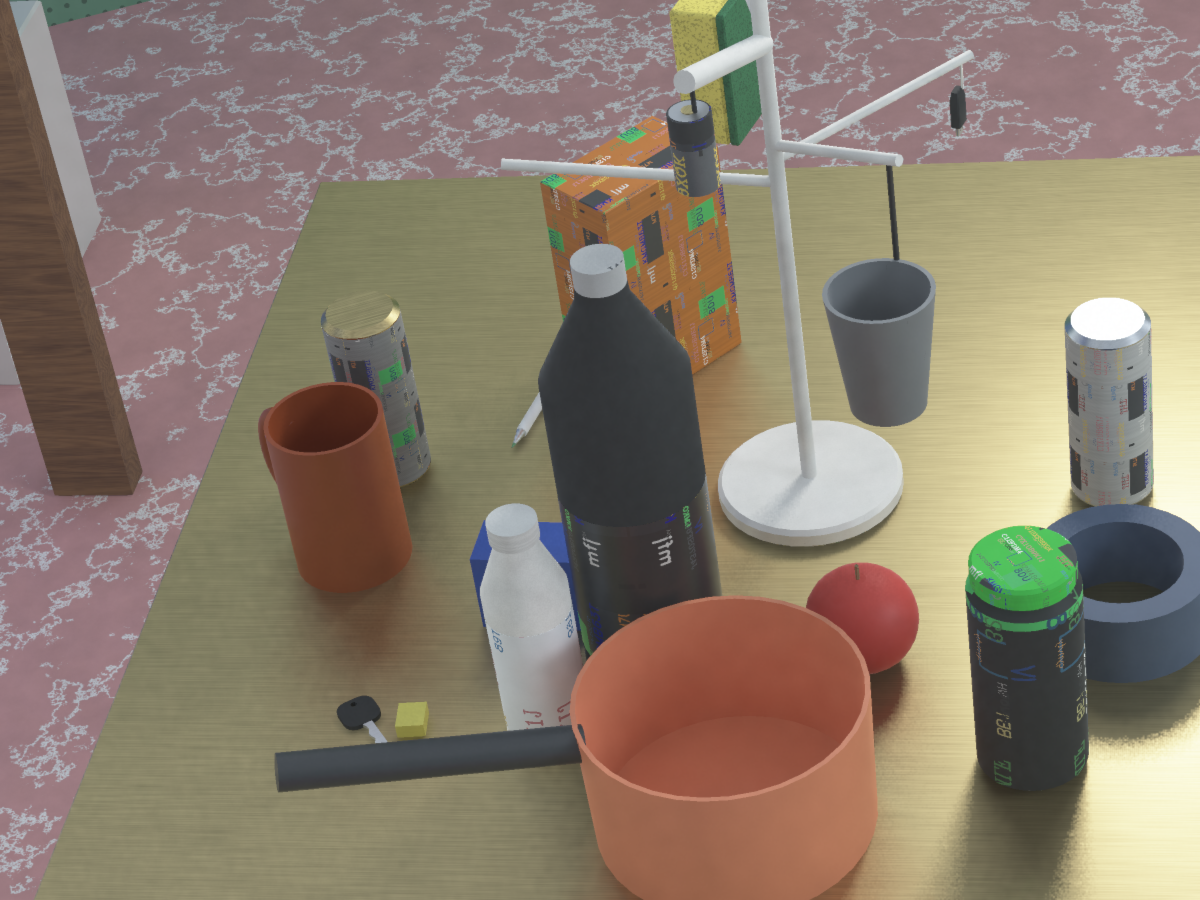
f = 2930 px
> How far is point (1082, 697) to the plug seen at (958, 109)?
0.39 m
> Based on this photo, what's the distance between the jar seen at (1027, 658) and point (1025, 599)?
0.04 m
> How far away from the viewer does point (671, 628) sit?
1.72 m
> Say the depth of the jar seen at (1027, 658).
1.62 m
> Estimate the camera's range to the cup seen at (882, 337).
1.71 m
